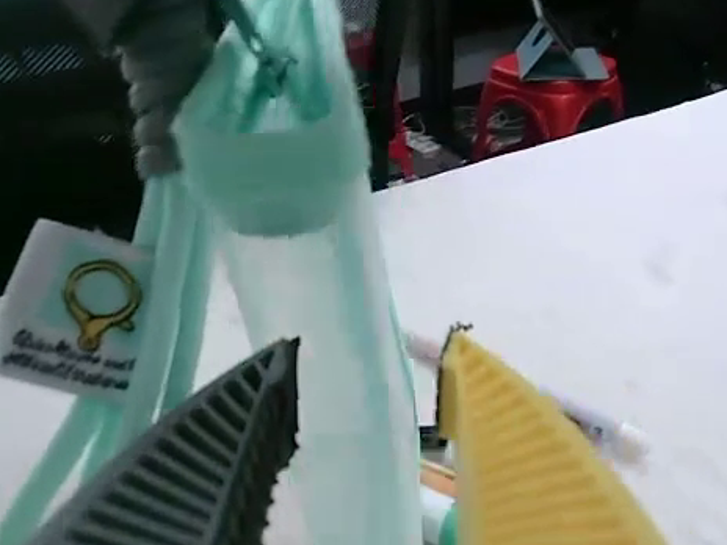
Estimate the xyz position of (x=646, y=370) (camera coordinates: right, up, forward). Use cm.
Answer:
(14.6, -5.0, 37.5)

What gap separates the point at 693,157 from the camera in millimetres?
578

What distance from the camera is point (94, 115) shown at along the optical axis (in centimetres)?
54.3

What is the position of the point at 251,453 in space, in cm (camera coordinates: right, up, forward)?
(-1.6, -2.6, 10.4)

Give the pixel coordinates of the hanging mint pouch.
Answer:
(282,157)

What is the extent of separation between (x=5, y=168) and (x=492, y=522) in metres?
0.55

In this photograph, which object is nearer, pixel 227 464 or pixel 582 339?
pixel 227 464

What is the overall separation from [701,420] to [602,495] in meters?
0.28

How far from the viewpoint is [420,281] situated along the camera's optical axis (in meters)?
0.46

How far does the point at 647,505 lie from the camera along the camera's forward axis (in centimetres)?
30.8

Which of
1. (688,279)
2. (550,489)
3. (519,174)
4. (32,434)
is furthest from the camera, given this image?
(519,174)

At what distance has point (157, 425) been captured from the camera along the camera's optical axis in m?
0.10

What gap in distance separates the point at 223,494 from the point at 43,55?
49.1 cm

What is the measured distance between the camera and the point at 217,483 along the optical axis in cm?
9.4

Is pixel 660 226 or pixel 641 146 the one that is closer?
pixel 660 226

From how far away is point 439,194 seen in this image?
21.79 inches

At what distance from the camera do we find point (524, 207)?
0.53m

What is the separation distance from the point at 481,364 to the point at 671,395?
10.84 inches
